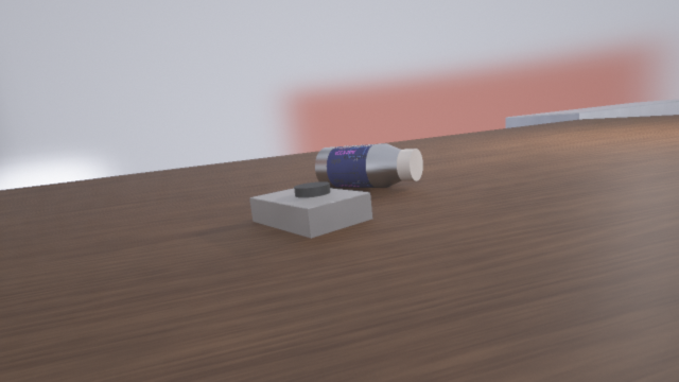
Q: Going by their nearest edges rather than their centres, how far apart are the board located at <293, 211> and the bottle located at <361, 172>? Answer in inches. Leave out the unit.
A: 2.7
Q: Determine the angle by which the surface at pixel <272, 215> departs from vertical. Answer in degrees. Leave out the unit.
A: 0
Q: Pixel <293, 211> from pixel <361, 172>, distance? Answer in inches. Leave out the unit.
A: 5.5
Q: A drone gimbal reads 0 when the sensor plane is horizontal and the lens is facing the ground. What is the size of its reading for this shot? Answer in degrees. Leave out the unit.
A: 80
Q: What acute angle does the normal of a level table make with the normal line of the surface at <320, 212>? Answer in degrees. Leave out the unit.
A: 90
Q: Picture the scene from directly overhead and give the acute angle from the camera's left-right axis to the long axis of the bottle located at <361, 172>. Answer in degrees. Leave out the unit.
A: 35
